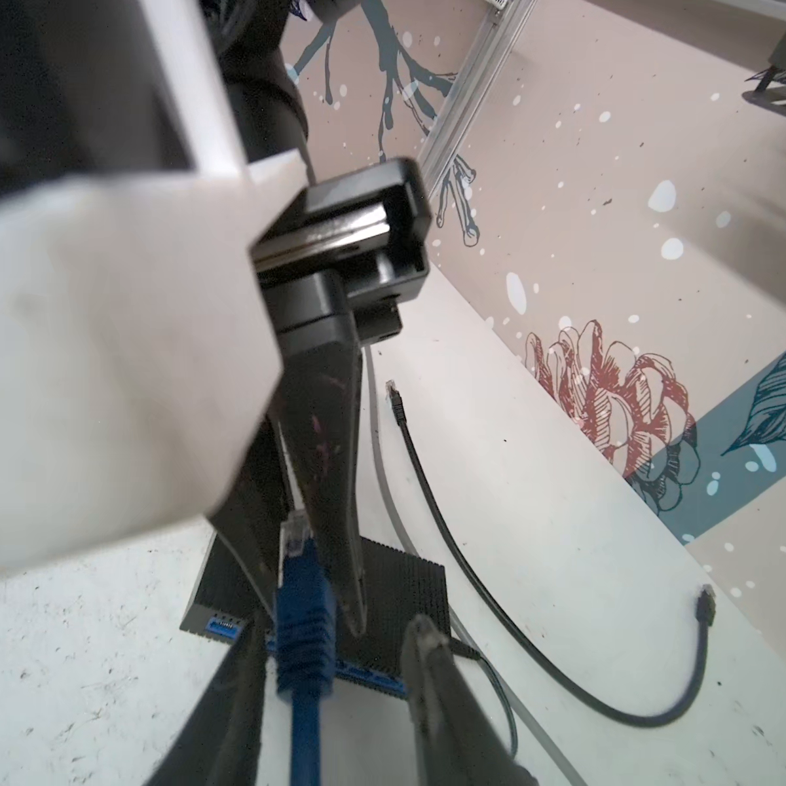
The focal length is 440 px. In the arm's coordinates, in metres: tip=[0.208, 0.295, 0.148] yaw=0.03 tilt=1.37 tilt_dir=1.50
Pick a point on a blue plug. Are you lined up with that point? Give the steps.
Blue plug: at (301, 613)
Where the gripper would land if lowered straight down: below the image
Gap right in the image ≈ -0.005 m
Gap up in the image ≈ 0.006 m
Image right, in the arm's axes = (cos(yaw), sin(yaw)) = (cos(0.03), sin(0.03)) = (1.000, 0.030)
Image up, in the arm's axes = (-sin(yaw), cos(yaw)) = (-0.030, 1.000)
Move = gap right × image right + gap up × image up = -0.005 × (1.000, 0.030) + 0.006 × (-0.030, 1.000) = (-0.005, 0.006) m
Target = tip + move = (0.208, 0.295) + (-0.005, 0.006) = (0.203, 0.301) m
Length of the move = √((-0.005)² + 0.006²) = 0.008 m
Lined up (within 0.02 m)? 0.008 < 0.02, so yes
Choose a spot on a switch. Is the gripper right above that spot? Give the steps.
Switch: at (397, 585)
Where the gripper would land if lowered straight down: below the image
Gap right in the image ≈ 0.098 m
Gap up in the image ≈ 0.086 m
Image right, in the arm's axes = (cos(yaw), sin(yaw)) = (cos(0.03), sin(0.03)) = (1.000, 0.030)
Image up, in the arm's axes = (-sin(yaw), cos(yaw)) = (-0.030, 1.000)
Move = gap right × image right + gap up × image up = 0.098 × (1.000, 0.030) + 0.086 × (-0.030, 1.000) = (0.095, 0.089) m
Target = tip + move = (0.208, 0.295) + (0.095, 0.089) = (0.303, 0.384) m
Length of the move = √(0.095² + 0.089²) = 0.130 m
Lined up (within 0.02 m)? 0.130 ≥ 0.02, so no
